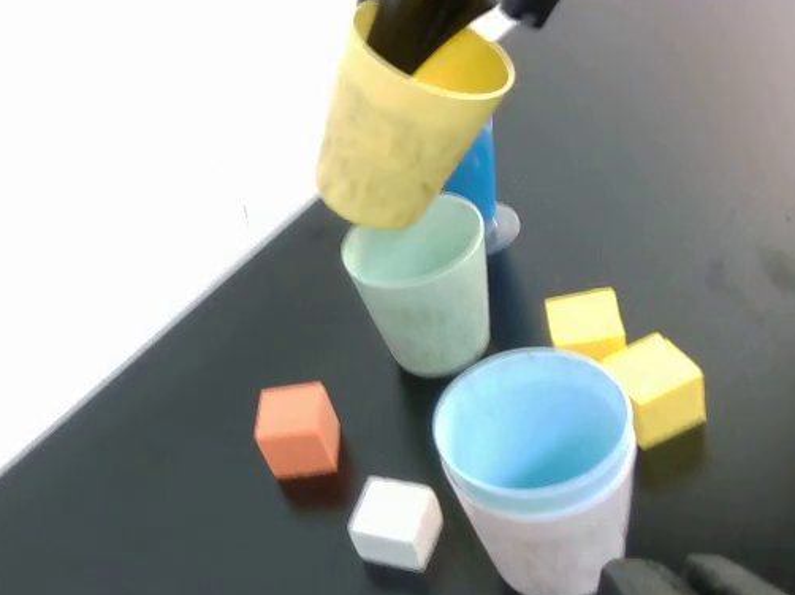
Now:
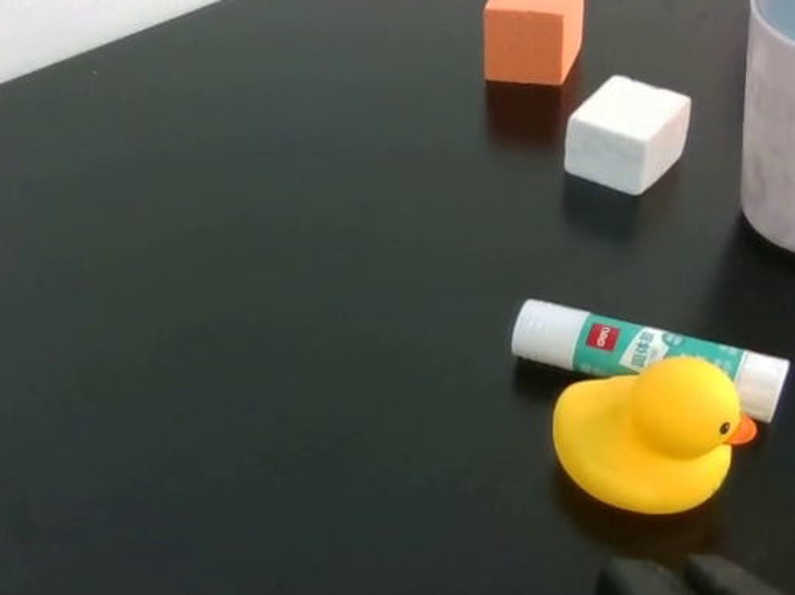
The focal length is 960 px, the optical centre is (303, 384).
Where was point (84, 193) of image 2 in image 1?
out of view
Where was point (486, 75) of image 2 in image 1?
[276, 475]
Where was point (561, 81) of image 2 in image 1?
[335, 469]
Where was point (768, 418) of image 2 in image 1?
out of view
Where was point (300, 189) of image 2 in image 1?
out of view
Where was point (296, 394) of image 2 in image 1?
out of view
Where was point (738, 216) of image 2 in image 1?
[498, 575]
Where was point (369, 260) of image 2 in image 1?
out of view
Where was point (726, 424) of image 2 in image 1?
out of view
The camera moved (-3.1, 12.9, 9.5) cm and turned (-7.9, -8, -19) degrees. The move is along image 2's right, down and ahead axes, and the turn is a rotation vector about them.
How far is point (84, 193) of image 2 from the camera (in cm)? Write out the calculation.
Match in image 1: out of view, so can't triangulate
Estimated depth ≈ 45.4 cm
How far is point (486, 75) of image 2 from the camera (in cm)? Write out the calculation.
Match in image 1: (276, 475)
Lens distortion: small
Without the rotation = (276, 475) rotated by (7.9, 8, 19) degrees = (402, 353)
Shift in y = 353 − 75 = 278 px
Pixels from centre = 353 − 384 = -31 px
Depth = (focal length × move down − pixels from centre × move ahead) ÷ shift = (960 × 12.9 − (-31) × 9.5) ÷ 278 = (12384 − (-294.5)) ÷ 278 = 12678.5 ÷ 278 = 45.6 cm
